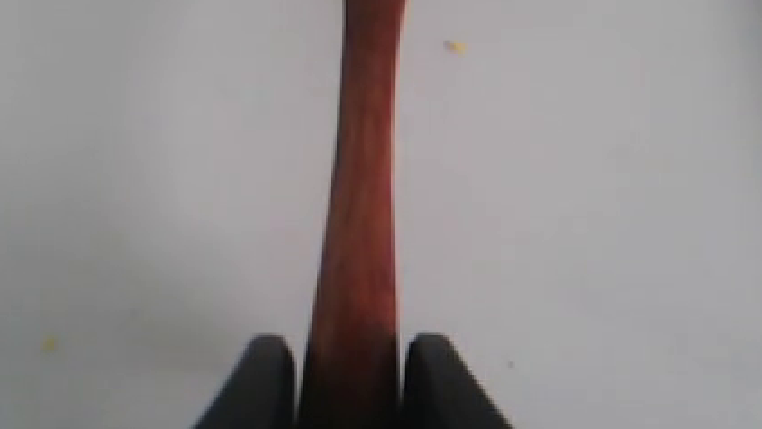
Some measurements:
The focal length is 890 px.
The separation between the fingertips and the tray at (53, 130) measures 2.6 inches.
